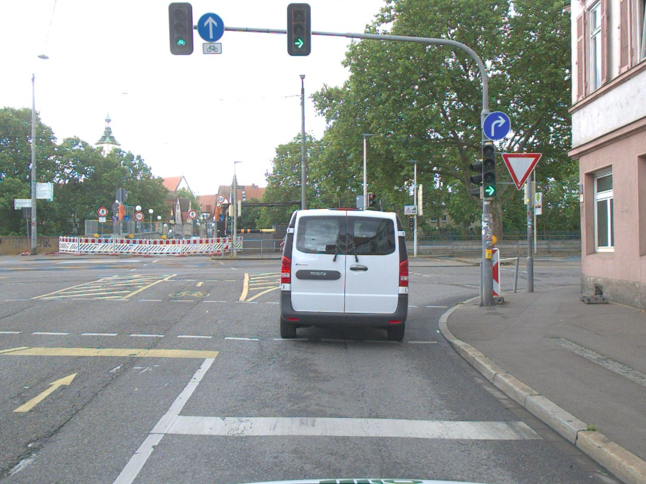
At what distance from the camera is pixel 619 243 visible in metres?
13.6

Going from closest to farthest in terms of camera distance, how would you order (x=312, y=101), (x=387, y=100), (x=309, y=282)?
1. (x=309, y=282)
2. (x=387, y=100)
3. (x=312, y=101)

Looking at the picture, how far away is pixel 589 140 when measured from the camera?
15024 mm

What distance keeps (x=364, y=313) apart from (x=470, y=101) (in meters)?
33.7

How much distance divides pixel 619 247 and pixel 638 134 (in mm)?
2346

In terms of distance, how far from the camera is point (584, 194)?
51.0 ft

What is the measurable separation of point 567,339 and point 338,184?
119ft

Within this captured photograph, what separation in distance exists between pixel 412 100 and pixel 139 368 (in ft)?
108

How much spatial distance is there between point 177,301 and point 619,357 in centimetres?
917

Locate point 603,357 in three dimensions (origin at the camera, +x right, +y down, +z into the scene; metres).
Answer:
(3.49, 1.37, 8.05)

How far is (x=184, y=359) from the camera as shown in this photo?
788 cm

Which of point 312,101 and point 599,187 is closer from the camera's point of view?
point 599,187

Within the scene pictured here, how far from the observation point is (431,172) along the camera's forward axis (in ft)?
151

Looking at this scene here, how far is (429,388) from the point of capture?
666 cm

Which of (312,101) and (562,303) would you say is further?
(312,101)

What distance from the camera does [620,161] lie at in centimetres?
1345

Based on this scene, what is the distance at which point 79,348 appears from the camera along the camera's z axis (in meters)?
8.54

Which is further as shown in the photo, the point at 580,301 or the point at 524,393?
the point at 580,301

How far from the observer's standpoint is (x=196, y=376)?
6.99 metres

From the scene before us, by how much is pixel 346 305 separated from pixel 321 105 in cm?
3373

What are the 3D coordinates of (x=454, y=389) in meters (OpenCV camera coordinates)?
(1.33, 1.43, 6.61)

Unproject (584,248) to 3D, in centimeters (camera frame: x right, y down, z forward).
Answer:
(627, 16, 1550)

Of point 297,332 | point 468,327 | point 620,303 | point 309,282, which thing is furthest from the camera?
point 620,303
